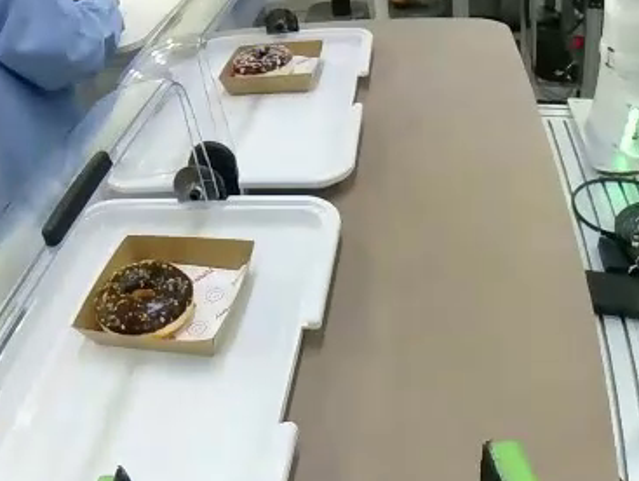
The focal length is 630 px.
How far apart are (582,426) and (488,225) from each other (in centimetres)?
25.1

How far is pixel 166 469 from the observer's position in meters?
0.444

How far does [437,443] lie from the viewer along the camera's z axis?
1.486 feet

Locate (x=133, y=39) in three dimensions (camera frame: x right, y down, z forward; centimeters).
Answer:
(-37.8, -42.5, 123.2)

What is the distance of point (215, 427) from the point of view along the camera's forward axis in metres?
0.472

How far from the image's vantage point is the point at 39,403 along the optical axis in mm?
501

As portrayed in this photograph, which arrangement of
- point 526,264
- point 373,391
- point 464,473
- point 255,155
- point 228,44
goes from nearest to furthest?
point 464,473 < point 373,391 < point 526,264 < point 255,155 < point 228,44

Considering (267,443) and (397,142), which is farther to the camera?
(397,142)

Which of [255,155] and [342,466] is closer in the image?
[342,466]

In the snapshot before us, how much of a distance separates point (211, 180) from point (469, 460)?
0.379 m

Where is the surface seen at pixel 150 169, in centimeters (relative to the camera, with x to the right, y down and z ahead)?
(-21.1, -9.1, 77.3)

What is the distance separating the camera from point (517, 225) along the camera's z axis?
0.639 meters

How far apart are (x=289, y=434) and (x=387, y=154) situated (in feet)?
1.369

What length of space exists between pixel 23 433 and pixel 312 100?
59.0 cm

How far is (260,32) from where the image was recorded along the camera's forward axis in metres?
1.065

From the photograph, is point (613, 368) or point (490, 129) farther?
point (490, 129)

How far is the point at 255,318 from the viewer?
561mm

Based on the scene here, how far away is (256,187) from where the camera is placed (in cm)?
70.0

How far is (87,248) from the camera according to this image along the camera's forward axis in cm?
65.6

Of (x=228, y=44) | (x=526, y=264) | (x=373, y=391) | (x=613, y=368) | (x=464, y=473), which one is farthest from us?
(x=228, y=44)

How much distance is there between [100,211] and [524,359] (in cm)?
48.0

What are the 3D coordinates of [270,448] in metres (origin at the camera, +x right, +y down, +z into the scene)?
(-0.033, 0.149, 0.435)

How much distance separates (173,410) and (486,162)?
0.461 m
